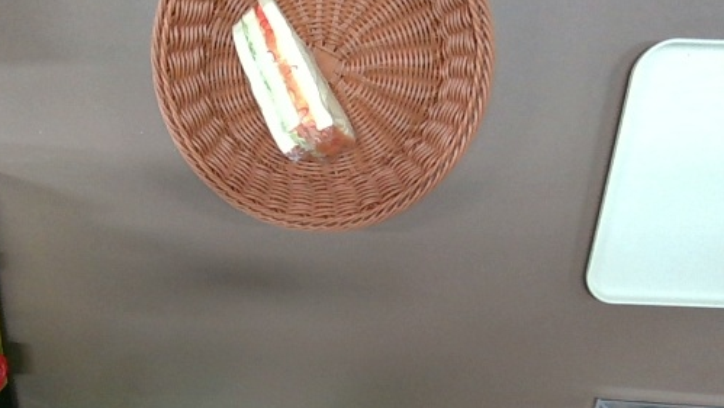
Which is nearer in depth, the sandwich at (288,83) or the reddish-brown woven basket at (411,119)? It looks like the sandwich is nearer.
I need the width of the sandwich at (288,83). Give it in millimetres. About 55 millimetres across.
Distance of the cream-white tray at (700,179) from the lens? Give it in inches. 22.0 inches, roughly.
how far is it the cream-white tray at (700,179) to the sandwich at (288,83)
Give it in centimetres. Around 42.7 centimetres.
